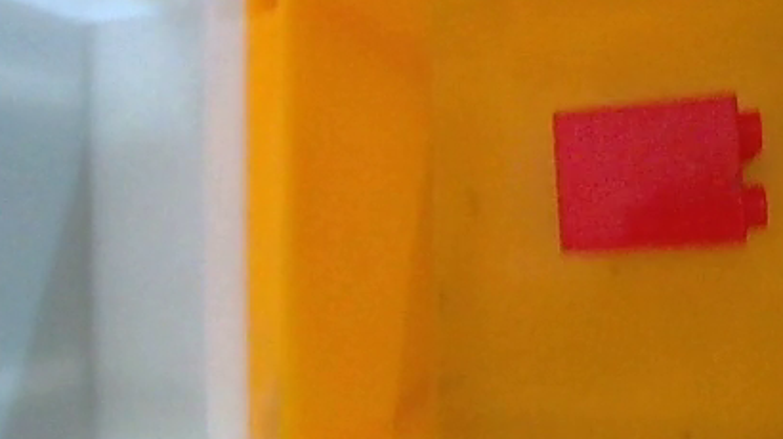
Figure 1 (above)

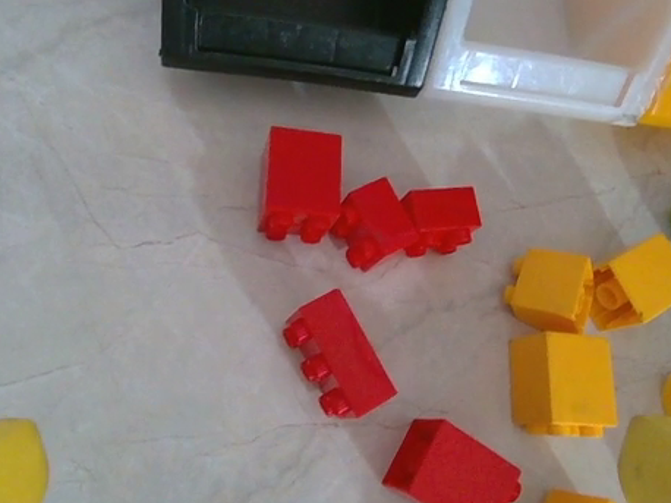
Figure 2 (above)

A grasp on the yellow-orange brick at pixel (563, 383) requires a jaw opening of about 0.04 meters.
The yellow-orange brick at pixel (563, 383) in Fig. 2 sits 0.24 meters from the camera.
